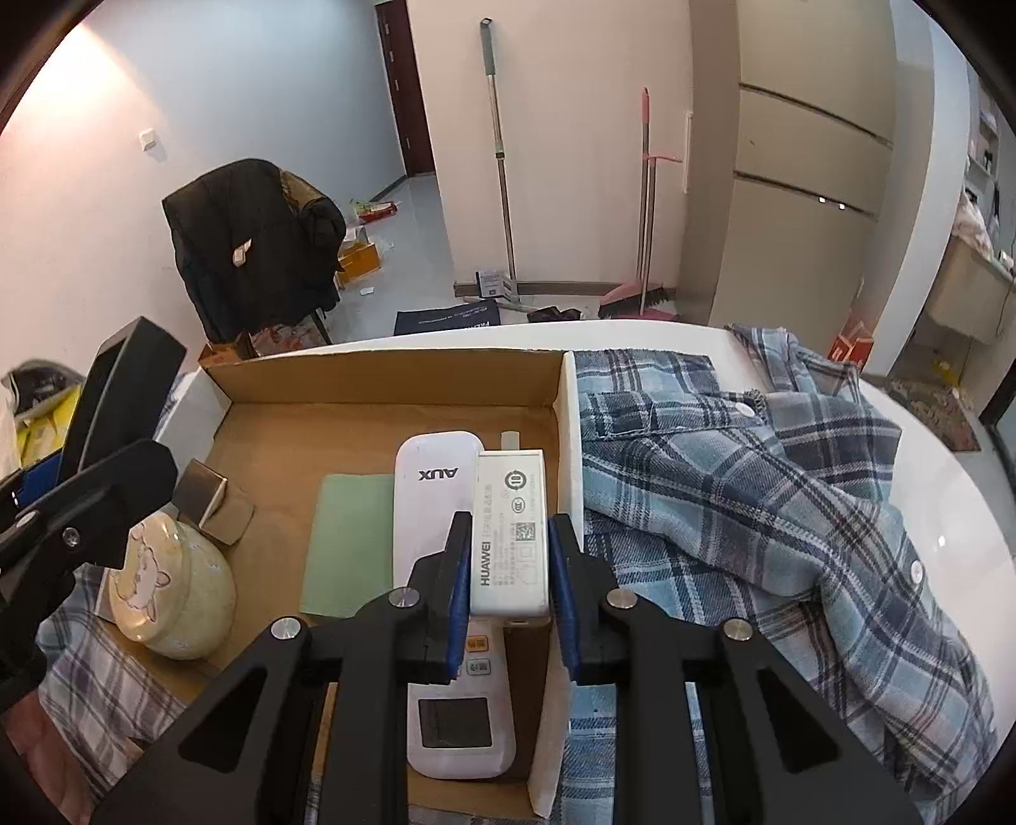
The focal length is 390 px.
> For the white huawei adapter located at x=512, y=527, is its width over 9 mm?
yes
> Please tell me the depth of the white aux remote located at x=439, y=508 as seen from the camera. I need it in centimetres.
15.3 cm
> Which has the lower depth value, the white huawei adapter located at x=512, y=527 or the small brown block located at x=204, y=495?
the white huawei adapter
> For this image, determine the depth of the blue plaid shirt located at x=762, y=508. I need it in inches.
5.2 in
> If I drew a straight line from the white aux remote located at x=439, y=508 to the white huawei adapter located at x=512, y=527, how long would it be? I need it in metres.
0.060 m
